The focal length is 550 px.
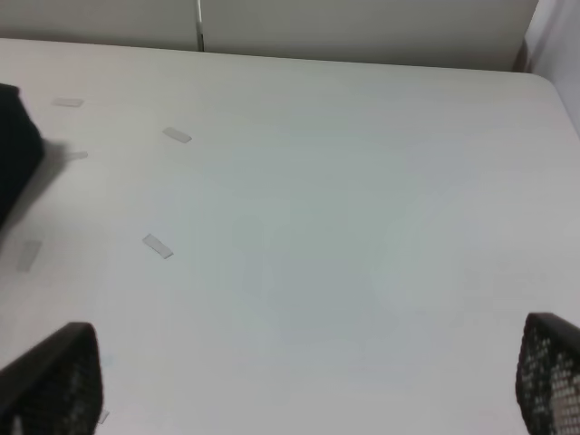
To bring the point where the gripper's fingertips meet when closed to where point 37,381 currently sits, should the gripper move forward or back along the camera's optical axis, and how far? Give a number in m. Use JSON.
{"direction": "back", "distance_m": 0.022}

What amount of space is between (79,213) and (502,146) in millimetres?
422

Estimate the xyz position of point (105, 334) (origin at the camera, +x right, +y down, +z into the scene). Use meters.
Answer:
(-0.139, 0.087, 0.414)

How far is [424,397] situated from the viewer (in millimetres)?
393

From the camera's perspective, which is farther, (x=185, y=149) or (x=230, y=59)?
(x=230, y=59)

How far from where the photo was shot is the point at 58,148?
0.545 m

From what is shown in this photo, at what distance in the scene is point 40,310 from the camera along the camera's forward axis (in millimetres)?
426

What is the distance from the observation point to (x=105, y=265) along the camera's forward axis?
0.455 metres

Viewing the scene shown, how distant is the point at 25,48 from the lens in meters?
0.653

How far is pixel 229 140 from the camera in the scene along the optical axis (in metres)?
0.565

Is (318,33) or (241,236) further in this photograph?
(318,33)

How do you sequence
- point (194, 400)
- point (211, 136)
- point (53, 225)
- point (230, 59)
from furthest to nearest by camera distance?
point (230, 59) → point (211, 136) → point (53, 225) → point (194, 400)

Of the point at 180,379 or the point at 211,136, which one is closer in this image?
the point at 180,379

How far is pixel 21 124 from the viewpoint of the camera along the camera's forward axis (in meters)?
0.500

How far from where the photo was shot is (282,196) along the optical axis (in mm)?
516

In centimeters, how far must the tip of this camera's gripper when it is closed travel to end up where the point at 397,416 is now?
29.2

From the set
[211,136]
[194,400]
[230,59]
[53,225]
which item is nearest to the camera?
[194,400]

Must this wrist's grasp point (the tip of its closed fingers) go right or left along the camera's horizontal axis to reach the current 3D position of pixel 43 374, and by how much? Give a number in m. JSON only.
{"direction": "left", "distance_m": 0.047}

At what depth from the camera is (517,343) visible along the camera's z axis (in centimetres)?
42.4

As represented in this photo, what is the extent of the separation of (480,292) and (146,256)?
0.912ft

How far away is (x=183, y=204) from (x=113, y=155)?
9.7cm

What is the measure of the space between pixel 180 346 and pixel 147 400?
4.4 centimetres

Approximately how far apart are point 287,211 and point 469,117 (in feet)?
0.812

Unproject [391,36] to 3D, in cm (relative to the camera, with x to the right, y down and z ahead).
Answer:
(12.1, -22.0, 67.3)

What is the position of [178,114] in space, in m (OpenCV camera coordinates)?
(-0.121, -0.110, 0.588)

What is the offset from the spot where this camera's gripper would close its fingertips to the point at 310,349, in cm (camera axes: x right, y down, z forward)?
(1.1, 6.8, 29.3)

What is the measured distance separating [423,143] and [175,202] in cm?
26.1
